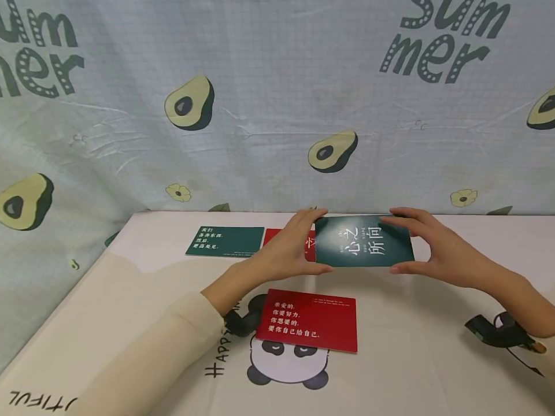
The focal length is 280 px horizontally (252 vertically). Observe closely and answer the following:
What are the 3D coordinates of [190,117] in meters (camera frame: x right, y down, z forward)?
(-0.155, -0.179, 0.500)

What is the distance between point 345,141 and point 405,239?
22.6 centimetres

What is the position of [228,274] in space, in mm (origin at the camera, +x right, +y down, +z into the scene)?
(-65, 98, 369)

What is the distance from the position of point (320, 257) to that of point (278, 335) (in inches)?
5.47

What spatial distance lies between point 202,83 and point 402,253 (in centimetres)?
43.9

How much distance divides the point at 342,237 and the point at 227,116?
309 millimetres

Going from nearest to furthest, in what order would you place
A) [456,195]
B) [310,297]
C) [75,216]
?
[310,297] < [75,216] < [456,195]

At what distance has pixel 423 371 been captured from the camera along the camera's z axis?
1.159 ft

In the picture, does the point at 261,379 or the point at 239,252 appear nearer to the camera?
the point at 261,379

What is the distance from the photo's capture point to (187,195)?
0.62m

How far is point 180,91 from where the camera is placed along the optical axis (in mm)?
470

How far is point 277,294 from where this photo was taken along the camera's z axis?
0.46m

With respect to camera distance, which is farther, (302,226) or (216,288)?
(302,226)

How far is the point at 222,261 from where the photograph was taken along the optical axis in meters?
0.51

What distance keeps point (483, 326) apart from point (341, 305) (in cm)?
18.3

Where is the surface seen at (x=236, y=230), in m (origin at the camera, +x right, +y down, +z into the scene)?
(-0.087, 0.054, 0.590)

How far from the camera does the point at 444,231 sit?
1.211 feet

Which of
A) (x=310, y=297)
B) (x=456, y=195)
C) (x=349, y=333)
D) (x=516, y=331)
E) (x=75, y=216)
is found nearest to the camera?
(x=516, y=331)

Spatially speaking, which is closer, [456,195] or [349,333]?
[349,333]

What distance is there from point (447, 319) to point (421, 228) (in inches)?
6.46

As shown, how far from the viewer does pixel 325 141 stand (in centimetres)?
52.3

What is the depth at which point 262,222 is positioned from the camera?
603 mm

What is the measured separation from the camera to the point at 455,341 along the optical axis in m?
0.38
